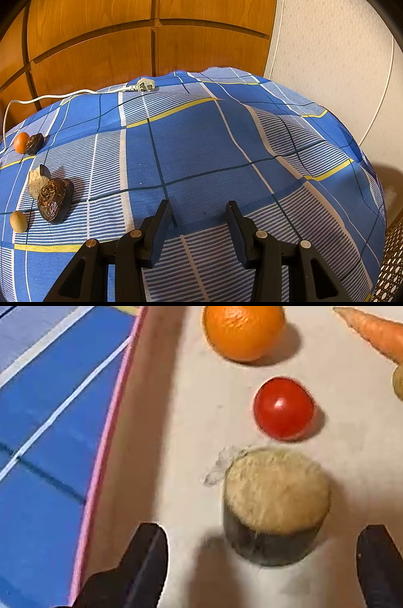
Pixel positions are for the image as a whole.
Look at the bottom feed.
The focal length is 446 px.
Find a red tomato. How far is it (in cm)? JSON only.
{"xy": [283, 407], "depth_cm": 17.9}
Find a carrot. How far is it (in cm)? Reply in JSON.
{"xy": [383, 335], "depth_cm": 24.2}
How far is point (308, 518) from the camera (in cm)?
13.8
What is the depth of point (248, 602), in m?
0.14
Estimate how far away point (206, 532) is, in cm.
15.8
